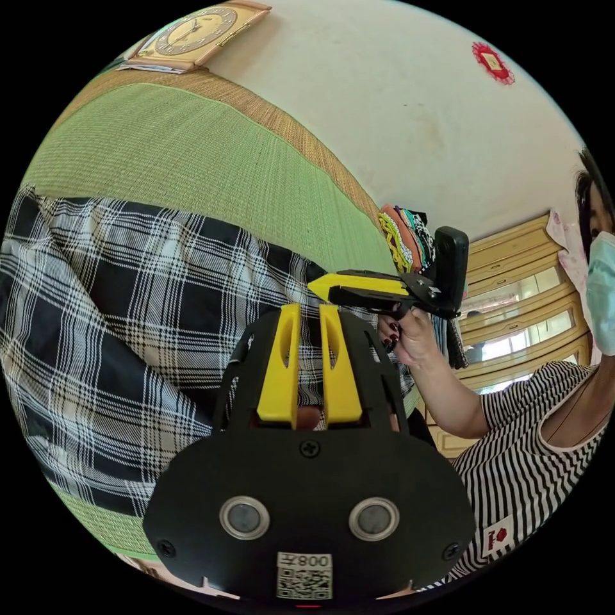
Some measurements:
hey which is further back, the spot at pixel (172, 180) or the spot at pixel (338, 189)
spot at pixel (338, 189)
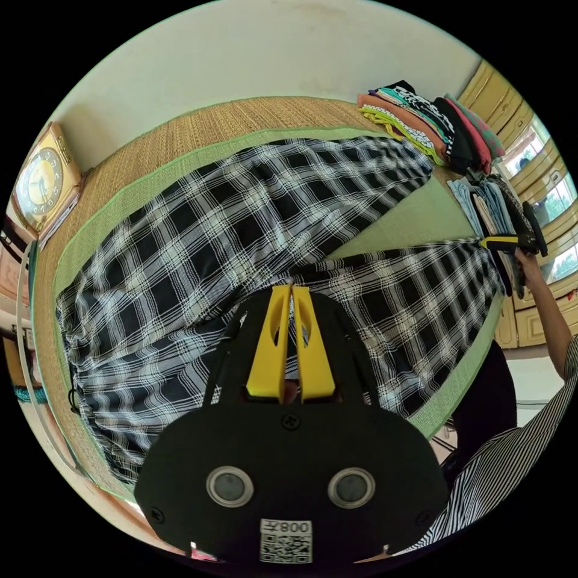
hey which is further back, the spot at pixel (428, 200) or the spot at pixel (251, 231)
spot at pixel (428, 200)
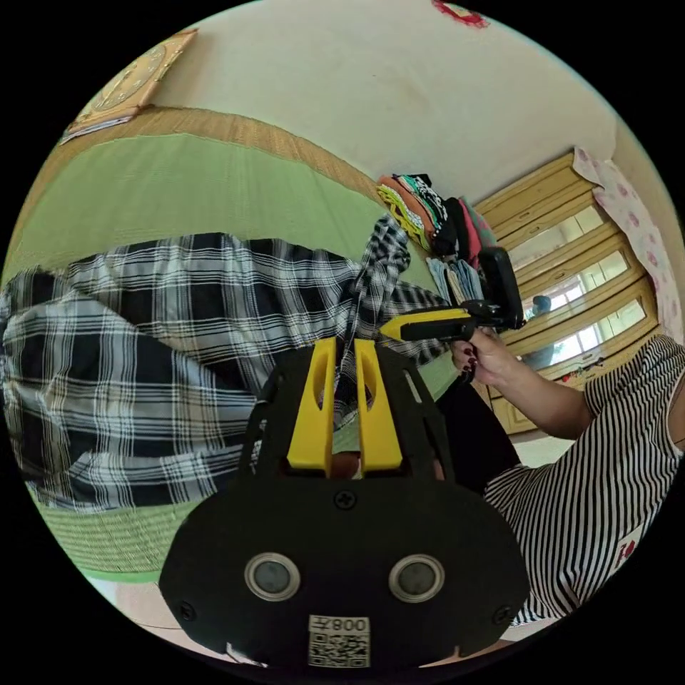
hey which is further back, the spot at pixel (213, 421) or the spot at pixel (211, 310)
spot at pixel (211, 310)
